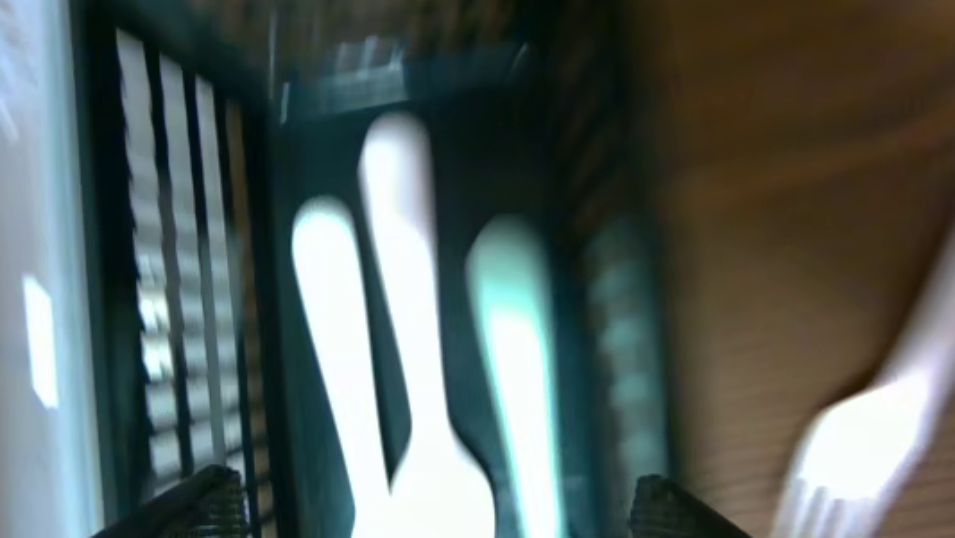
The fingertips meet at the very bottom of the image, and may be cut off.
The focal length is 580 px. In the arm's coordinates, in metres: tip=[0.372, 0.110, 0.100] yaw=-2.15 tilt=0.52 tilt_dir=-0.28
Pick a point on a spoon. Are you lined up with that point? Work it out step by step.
Spoon: at (441, 486)
Spot straight below the gripper: (483, 429)
Gap right in the image ≈ -0.013 m
Gap up in the image ≈ -0.020 m
Image right, in the arm's axes = (cos(yaw), sin(yaw)) = (cos(-2.15), sin(-2.15)) = (-0.547, -0.837)
Image up, in the arm's axes = (-sin(yaw), cos(yaw)) = (0.837, -0.547)
Move = gap right × image right + gap up × image up = -0.013 × (-0.547, -0.837) + (-0.020) × (0.837, -0.547) = (-0.010, 0.022) m
Goal = tip + move = (0.372, 0.110) + (-0.010, 0.022) = (0.362, 0.132) m
Length of the move = √((-0.010)² + 0.022²) = 0.024 m
Lined up (within 0.02 m)? 0.024 ≥ 0.02, so no
